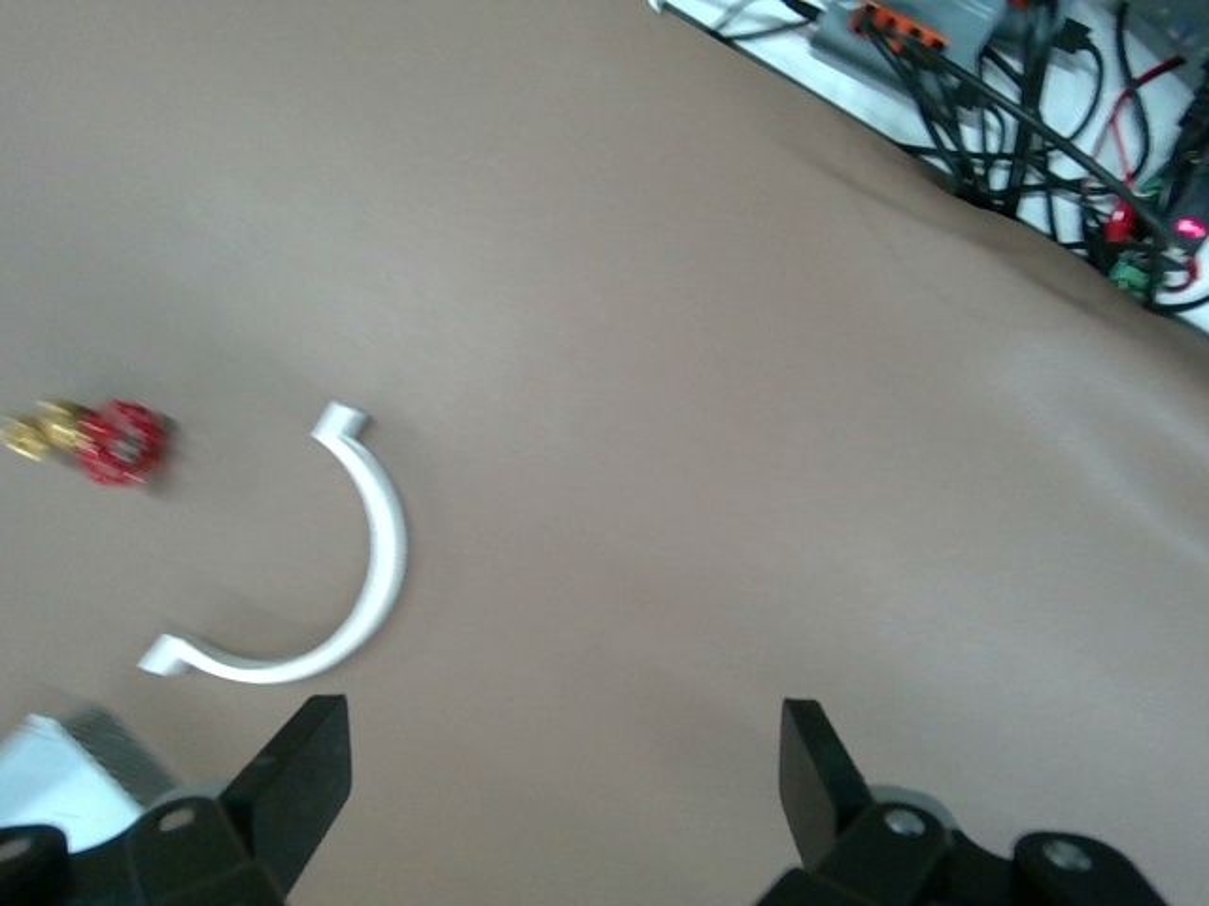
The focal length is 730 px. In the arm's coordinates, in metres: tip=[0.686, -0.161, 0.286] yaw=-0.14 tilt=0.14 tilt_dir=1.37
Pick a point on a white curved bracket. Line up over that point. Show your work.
White curved bracket: at (388, 553)
Where the gripper would land: (591, 583)
Gap right in the picture ≈ -0.122 m
Gap up in the picture ≈ 0.021 m
Picture right, in the arm's axes = (cos(yaw), sin(yaw)) = (cos(-0.14), sin(-0.14)) = (0.990, -0.140)
Picture up, in the arm's axes = (-sin(yaw), cos(yaw)) = (0.140, 0.990)
Move = gap right × picture right + gap up × picture up = -0.122 × (0.990, -0.140) + 0.021 × (0.140, 0.990) = (-0.118, 0.038) m
Target = tip + move = (0.686, -0.161) + (-0.118, 0.038) = (0.568, -0.123) m
Length of the move = √((-0.118)² + 0.038²) = 0.124 m
Lined up to begin with (within 0.02 m)? 0.124 ≥ 0.02, so no
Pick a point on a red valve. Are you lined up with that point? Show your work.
Red valve: at (104, 440)
Where the gripper would land: (591, 583)
Gap right in the picture ≈ -0.274 m
Gap up in the picture ≈ 0.090 m
Picture right, in the arm's axes = (cos(yaw), sin(yaw)) = (cos(-0.14), sin(-0.14)) = (0.990, -0.140)
Picture up, in the arm's axes = (-sin(yaw), cos(yaw)) = (0.140, 0.990)
Move = gap right × picture right + gap up × picture up = -0.274 × (0.990, -0.140) + 0.090 × (0.140, 0.990) = (-0.259, 0.127) m
Target = tip + move = (0.686, -0.161) + (-0.259, 0.127) = (0.427, -0.034) m
Length of the move = √((-0.259)² + 0.127²) = 0.288 m
Lined up (within 0.02 m)? 0.288 ≥ 0.02, so no
